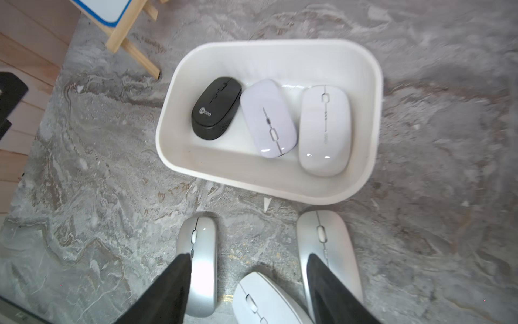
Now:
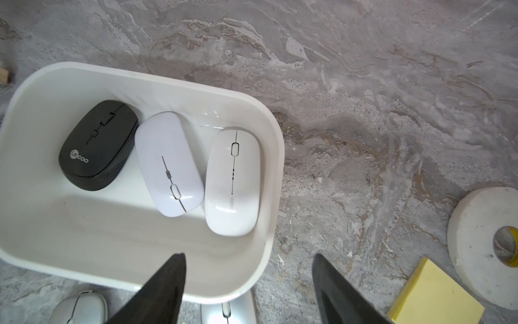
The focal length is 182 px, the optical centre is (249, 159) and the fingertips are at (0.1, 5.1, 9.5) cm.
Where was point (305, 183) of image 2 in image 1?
[398, 131]
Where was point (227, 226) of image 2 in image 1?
[319, 163]
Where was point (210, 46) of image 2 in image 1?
[295, 28]
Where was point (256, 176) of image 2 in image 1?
[347, 119]
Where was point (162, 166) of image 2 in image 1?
[263, 115]
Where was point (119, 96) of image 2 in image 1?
[230, 71]
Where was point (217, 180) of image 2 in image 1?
[310, 123]
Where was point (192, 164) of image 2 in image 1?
[287, 114]
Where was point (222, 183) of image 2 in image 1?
[316, 125]
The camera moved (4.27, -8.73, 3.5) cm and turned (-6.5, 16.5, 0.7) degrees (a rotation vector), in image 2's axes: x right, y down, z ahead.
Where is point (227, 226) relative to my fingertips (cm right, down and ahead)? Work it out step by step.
Same point in image 1: (319, 163)
Lens distortion: small
Corrected for the turn = (319, 163) rotated by (6.5, -16.5, -0.7) degrees = (263, 142)
Shift in y = 142 - 226 = -84 px
Pixels from centre = 142 - 159 = -17 px
Depth = (focal length × move down - pixels from centre × move ahead) / shift = (182 × (-8.73) - (-17) × 3.5) / (-84) = (-1588.86 - (-59.5)) / (-84) = -1529.36 / (-84) = 18.2 cm
Right of the camera ≈ -2.2 cm
Down from the camera ≈ 6.3 cm
Offset = (right, down, depth) - fingertips = (-2.2, 6.3, 18.2) - (0.1, 5.1, 9.5) = (-2.3, 1.2, 8.7) cm
Between the fingers? no
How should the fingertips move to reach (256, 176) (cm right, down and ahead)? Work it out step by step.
Same point in image 1: (347, 119)
Lens distortion: small
Corrected for the turn = (347, 119) rotated by (6.5, -16.5, -0.7) degrees = (288, 101)
Shift in y = 101 - 176 = -75 px
Pixels from centre = 101 - 159 = -58 px
Depth = (focal length × move down - pixels from centre × move ahead) / shift = (182 × (-8.73) - (-58) × 3.5) / (-75) = (-1588.86 - (-203)) / (-75) = -1385.86 / (-75) = 18.5 cm
Right of the camera = (x - centre x) × depth / focal length = (256 - 249) × 18.5 / 182 = 0.7 cm
Down from the camera = (y - centre y) × depth / focal length = (176 - 159) × 18.5 / 182 = 1.7 cm
Offset = (right, down, depth) - fingertips = (0.7, 1.7, 18.5) - (0.1, 5.1, 9.5) = (0.6, -3.4, 9.0) cm
Between the fingers? no
